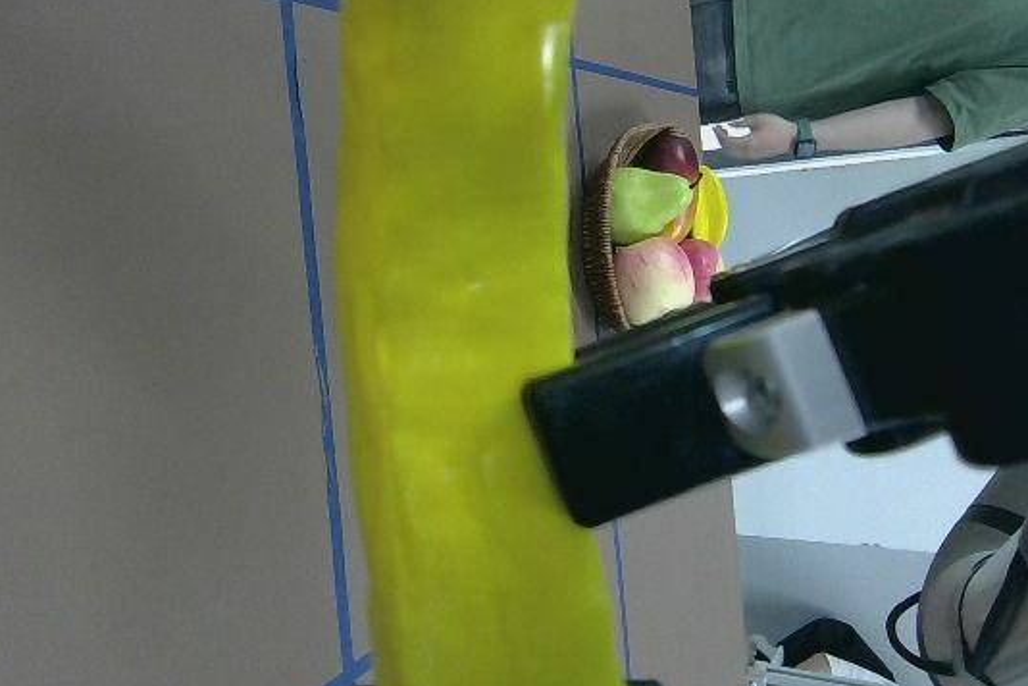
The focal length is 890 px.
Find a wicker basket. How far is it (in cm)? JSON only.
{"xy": [595, 201], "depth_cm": 82.2}
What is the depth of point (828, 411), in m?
0.11
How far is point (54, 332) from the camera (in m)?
0.38
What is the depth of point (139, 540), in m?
0.41
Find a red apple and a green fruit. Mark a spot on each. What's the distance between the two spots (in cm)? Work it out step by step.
Red apple: at (651, 268), depth ≈ 81.6 cm
Green fruit: at (647, 197), depth ≈ 81.6 cm
Difference in the image plane ≈ 6.5 cm
Depth difference = 81.6 - 81.6 = 0.0 cm
Distance = √(difference in the image plane² + depth difference²) = √(6.5² + 0.0²) = 6.5 cm
